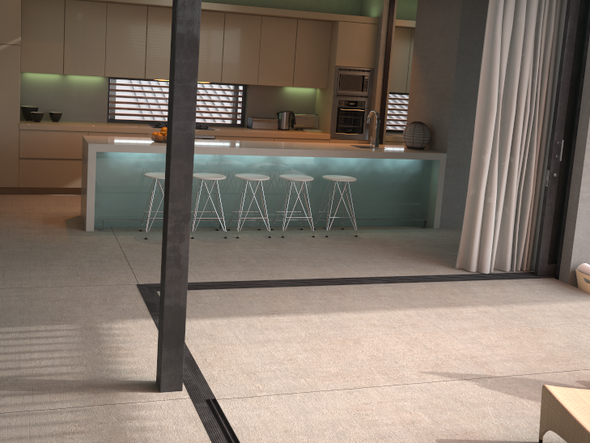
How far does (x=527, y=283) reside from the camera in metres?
6.62

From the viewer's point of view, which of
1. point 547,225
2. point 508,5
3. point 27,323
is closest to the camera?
point 27,323

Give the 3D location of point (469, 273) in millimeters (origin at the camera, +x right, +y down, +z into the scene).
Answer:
(1594, 470, 6739)

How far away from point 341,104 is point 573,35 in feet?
13.5

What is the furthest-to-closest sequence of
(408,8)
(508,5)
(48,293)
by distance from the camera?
(408,8) → (508,5) → (48,293)

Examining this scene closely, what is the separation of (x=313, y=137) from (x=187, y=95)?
6593 millimetres

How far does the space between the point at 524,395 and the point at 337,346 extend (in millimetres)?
1164

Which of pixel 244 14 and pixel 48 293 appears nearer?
pixel 48 293

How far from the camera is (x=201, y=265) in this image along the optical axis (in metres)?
6.31

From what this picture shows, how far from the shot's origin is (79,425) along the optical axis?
11.2ft

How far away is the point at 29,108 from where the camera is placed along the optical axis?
9.00 m

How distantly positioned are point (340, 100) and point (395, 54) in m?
1.18

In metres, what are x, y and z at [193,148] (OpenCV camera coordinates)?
(-0.52, -0.37, 3.60)

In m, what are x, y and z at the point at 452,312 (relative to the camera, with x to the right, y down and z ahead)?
(1.20, 0.69, 5.64)

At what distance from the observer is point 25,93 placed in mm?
9152

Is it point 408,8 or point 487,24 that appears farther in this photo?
point 408,8

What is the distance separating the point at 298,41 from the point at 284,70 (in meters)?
0.45

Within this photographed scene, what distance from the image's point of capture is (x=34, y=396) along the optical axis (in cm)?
365

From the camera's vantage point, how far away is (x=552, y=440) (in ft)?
12.3

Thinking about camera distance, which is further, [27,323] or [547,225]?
[547,225]

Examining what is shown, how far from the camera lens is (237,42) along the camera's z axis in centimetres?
961

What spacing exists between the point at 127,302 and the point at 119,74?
15.8 ft

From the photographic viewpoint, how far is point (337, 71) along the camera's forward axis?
998 cm
